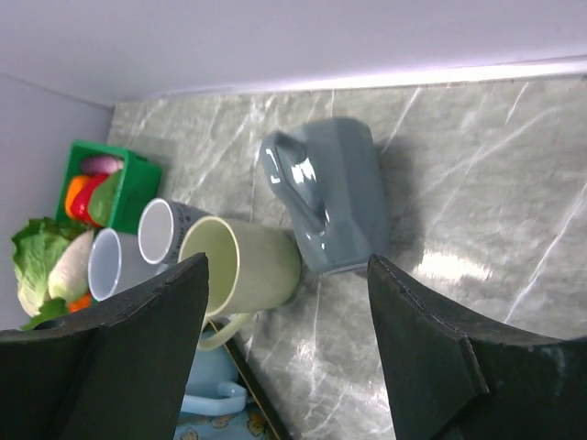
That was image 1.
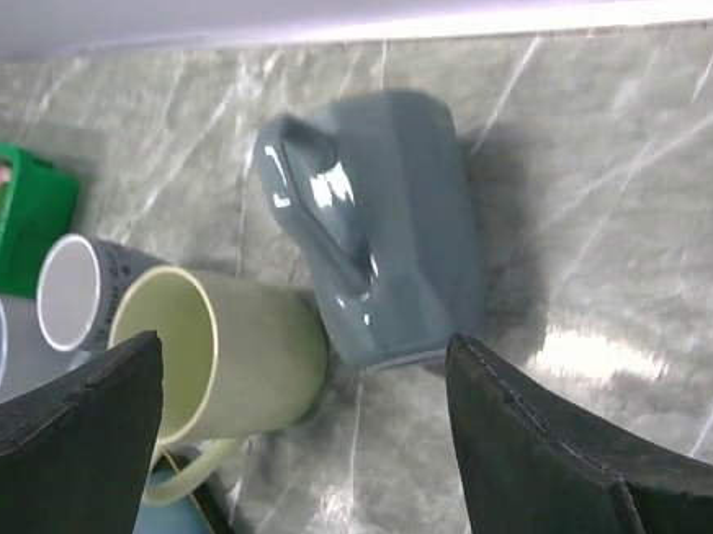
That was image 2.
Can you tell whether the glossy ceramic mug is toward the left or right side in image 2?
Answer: Left
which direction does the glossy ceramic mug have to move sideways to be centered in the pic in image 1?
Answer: Right
